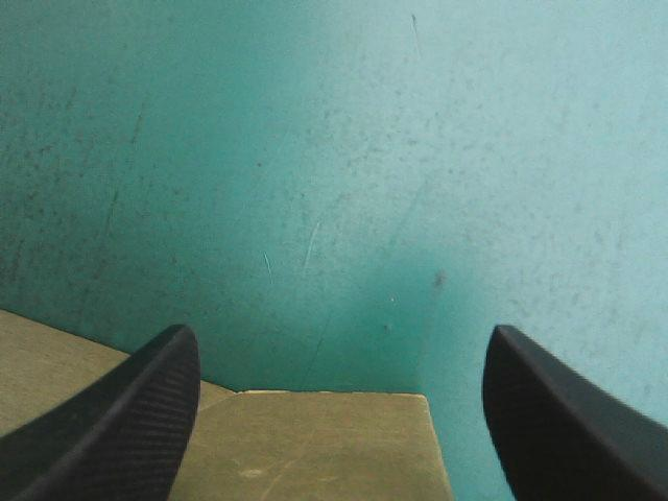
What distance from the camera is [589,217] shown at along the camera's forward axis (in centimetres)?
26.5

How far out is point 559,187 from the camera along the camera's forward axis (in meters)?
0.268

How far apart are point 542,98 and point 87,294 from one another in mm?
278

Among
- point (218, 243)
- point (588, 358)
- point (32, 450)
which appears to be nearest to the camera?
point (32, 450)

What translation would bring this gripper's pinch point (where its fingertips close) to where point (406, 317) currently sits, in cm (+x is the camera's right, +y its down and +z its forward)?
(3.8, 1.7, 15.4)

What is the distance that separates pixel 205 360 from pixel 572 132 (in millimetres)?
234

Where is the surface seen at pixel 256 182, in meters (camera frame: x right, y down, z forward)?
(-0.044, -0.025, 0.295)

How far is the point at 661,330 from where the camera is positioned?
0.841 feet

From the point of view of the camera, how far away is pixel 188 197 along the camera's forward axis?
301mm

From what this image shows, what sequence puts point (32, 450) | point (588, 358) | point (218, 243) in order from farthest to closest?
point (218, 243) > point (588, 358) > point (32, 450)

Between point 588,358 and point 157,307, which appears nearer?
point 588,358

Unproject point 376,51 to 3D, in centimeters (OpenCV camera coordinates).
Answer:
(2.4, -9.8, 28.9)

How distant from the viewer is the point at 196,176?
301 mm

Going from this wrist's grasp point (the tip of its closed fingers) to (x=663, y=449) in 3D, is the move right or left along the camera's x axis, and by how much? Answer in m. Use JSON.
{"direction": "right", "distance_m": 0.044}

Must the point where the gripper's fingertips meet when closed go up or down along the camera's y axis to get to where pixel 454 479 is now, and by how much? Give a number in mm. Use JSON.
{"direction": "down", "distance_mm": 98}

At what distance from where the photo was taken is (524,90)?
275mm

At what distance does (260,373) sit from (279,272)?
0.056 metres

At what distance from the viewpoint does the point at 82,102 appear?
0.315 metres

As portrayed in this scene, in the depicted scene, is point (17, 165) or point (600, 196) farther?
point (17, 165)

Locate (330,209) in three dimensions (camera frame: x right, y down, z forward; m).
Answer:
(-0.001, -0.010, 0.287)

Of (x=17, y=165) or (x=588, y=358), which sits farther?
(x=17, y=165)

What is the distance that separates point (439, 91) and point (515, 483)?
21.8 cm

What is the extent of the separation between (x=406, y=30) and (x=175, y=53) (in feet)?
0.445

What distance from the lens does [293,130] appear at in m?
0.294

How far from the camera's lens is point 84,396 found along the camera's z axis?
8.7 centimetres

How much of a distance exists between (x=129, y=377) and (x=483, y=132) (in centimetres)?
23.1

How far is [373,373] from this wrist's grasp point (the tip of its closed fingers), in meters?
0.163
